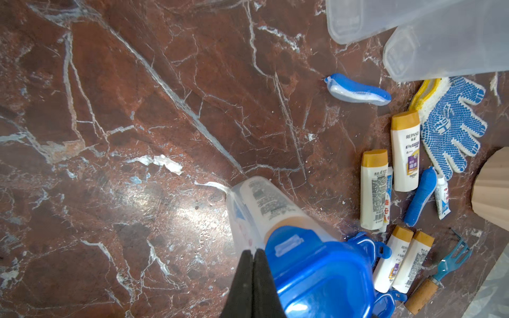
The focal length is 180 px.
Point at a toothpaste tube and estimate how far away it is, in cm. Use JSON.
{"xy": [387, 215], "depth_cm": 30.3}
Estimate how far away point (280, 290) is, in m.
0.09
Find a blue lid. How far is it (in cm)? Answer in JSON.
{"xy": [322, 275], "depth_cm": 9.7}
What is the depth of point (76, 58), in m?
0.16
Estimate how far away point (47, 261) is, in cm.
18.7
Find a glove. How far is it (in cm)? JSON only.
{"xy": [451, 125], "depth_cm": 31.4}
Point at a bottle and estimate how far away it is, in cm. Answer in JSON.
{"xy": [375, 162], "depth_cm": 26.1}
